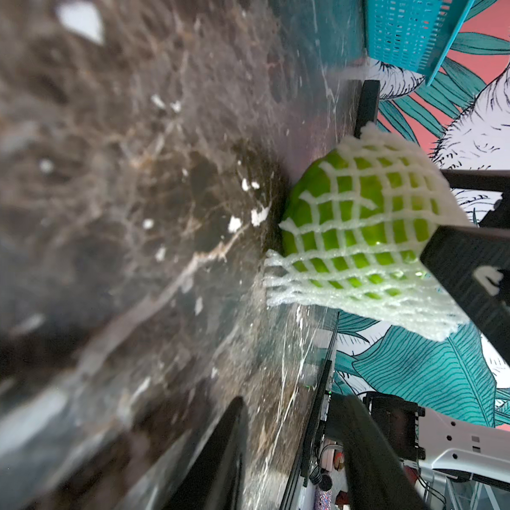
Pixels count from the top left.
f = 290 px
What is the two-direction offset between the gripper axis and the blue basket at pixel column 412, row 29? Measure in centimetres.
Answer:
14.4 to the right, 15.2 up
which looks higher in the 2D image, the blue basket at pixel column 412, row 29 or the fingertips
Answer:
the blue basket at pixel column 412, row 29
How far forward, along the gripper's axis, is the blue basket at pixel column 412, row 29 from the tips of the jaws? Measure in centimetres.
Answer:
35.6
